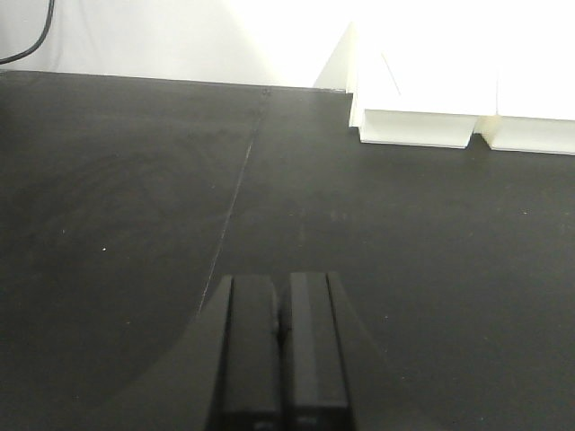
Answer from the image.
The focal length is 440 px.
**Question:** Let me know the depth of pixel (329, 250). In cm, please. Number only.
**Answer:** 37.5

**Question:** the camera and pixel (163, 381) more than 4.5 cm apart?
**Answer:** Yes

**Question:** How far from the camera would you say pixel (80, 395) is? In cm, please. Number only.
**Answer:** 25.8

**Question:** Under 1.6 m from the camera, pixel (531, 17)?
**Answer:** Yes

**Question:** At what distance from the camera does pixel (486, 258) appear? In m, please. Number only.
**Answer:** 0.376

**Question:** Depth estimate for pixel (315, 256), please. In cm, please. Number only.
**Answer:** 36.8

